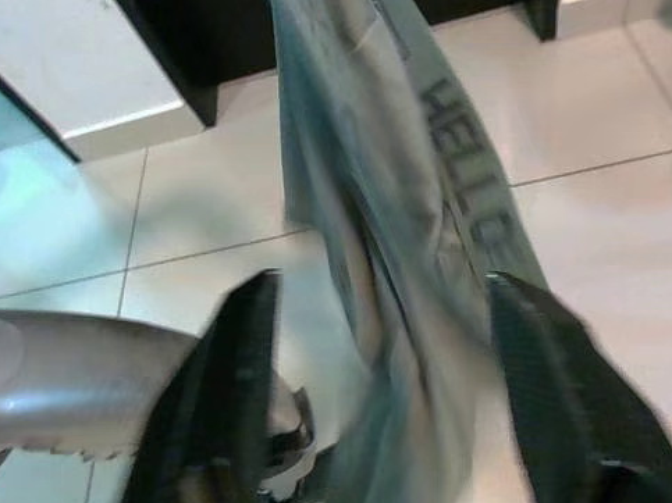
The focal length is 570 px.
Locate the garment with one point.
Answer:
(383,207)

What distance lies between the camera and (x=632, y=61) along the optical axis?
1.057 meters

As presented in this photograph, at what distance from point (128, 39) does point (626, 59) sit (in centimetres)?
97.5

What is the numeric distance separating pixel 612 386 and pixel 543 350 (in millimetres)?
11

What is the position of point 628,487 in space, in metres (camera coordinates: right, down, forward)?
(0.036, 0.029, 0.070)

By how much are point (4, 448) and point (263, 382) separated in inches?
12.59

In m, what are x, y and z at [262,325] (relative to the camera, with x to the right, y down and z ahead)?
(-0.013, 0.013, 0.096)

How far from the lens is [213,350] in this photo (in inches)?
3.47

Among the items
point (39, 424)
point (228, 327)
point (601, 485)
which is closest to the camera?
point (601, 485)

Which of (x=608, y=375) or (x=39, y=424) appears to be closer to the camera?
(x=608, y=375)

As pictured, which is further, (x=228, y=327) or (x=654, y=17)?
(x=654, y=17)

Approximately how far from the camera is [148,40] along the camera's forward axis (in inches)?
42.22

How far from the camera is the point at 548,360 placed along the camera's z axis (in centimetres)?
8.6

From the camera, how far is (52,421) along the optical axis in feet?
1.098

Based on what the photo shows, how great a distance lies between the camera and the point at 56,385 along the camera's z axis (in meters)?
0.333

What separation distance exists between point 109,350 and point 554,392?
0.331 metres

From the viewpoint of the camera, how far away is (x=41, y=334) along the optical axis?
0.337 metres

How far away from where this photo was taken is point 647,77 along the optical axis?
3.370 ft
